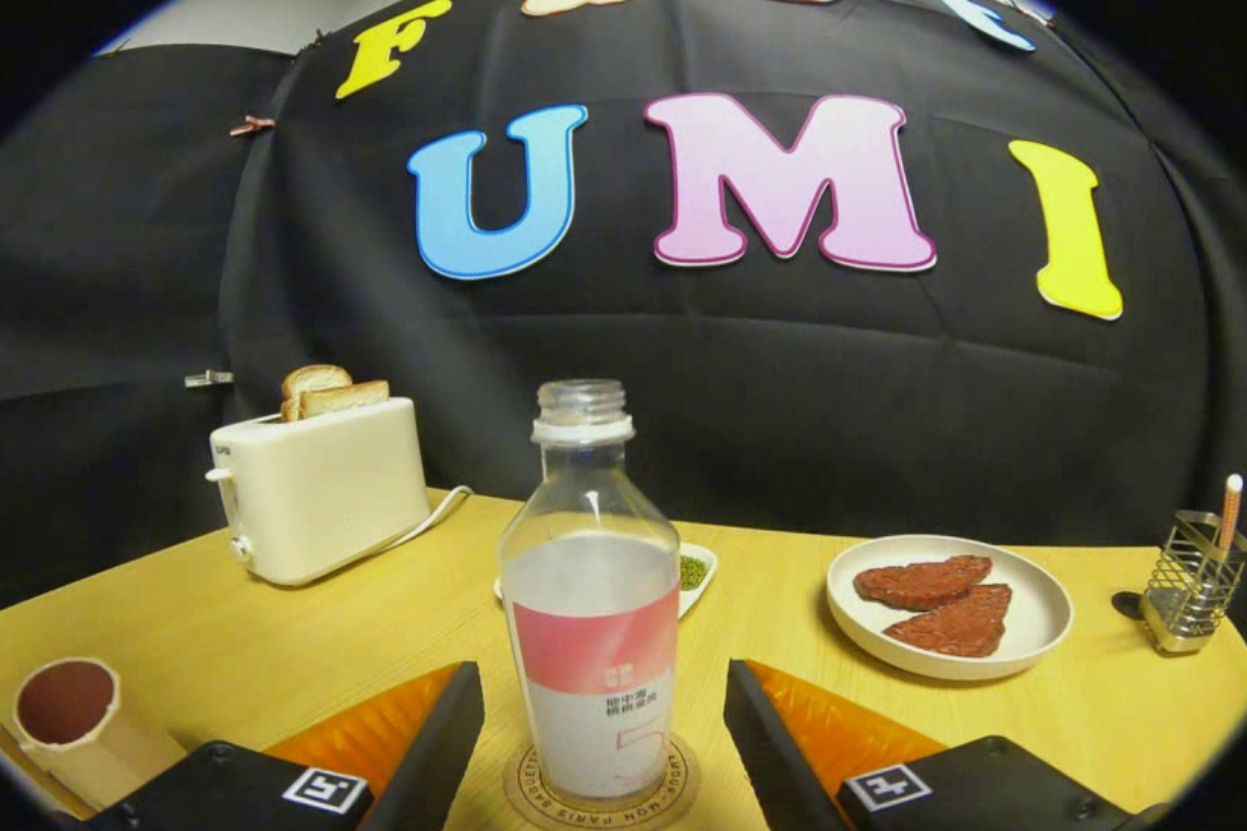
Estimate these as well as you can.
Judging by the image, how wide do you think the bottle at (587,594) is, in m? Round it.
The bottle at (587,594): about 0.05 m.
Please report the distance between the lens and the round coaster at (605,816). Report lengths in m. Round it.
Its depth is about 0.14 m.
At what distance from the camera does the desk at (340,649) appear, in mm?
The camera is 306 mm from the desk at (340,649).
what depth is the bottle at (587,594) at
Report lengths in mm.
123 mm.
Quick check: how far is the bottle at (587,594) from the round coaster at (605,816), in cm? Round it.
About 11 cm, straight-line.
